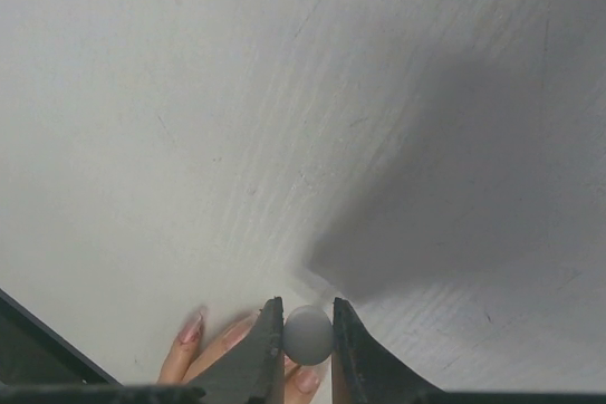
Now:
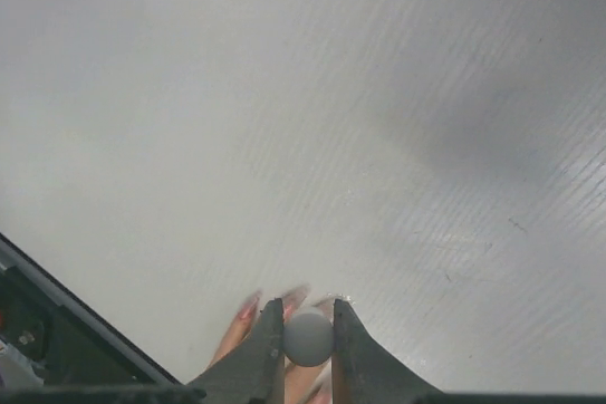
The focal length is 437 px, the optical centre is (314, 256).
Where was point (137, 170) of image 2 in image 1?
[14, 130]
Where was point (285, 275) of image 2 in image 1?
[234, 288]
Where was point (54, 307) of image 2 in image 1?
out of view
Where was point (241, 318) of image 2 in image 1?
[182, 342]
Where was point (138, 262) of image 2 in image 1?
[53, 256]
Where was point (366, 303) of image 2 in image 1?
hidden
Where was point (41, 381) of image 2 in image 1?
out of view
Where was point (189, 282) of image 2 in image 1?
[116, 286]
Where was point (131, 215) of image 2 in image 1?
[26, 195]
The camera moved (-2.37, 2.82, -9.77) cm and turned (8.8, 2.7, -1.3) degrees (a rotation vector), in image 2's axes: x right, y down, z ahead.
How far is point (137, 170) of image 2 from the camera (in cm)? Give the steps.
In image 1: (14, 130)
Lens distortion: small
Corrected for the turn = (14, 130) rotated by (-8.8, -2.7, 1.3) degrees = (-4, 190)
Disparity in x = -4 - 137 = -141 px
Pixels from centre = -4 - 314 = -318 px
Depth = (focal length * move right - pixels from centre * move ahead) / disparity = (437 * (-2.37) - (-318) * (-9.77)) / (-141) = (-1035.69 - 3106.86) / (-141) = -4142.55 / (-141) = 29.4 cm
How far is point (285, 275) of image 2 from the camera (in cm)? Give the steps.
In image 1: (234, 288)
Lens distortion: small
Corrected for the turn = (234, 288) rotated by (-8.8, -2.7, 1.3) degrees = (209, 355)
Disparity in y = 355 - 275 = 80 px
Pixels from centre = 355 - 256 = 99 px
Depth = (focal length * move down - pixels from centre * move ahead) / disparity = (437 * 2.82 - 99 * (-9.77)) / 80 = (1232.34 - (-967.23)) / 80 = 2199.57 / 80 = 27.5 cm
